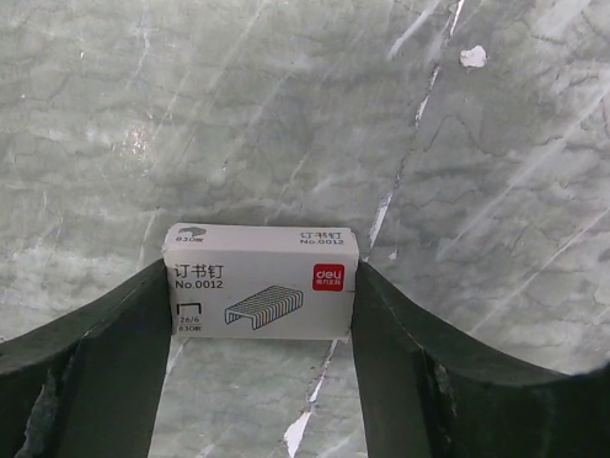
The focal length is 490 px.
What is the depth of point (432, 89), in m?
0.132
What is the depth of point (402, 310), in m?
0.099
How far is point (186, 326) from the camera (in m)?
0.140
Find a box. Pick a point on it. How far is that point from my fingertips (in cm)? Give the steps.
Where the fingertips would meet: pixel (260, 270), depth ~ 14.9 cm
Box: pixel (242, 281), depth ~ 13.4 cm
Forward = object depth - fingertip depth = 13.4 - 14.9 = -1.5 cm
Right of the fingertips ~ -0.4 cm
Down from the fingertips ~ 0.1 cm
Total distance = sqrt(forward**2 + right**2 + down**2) = sqrt((-1.5)**2 + (-0.4)**2 + 0.1**2) = 1.6 cm
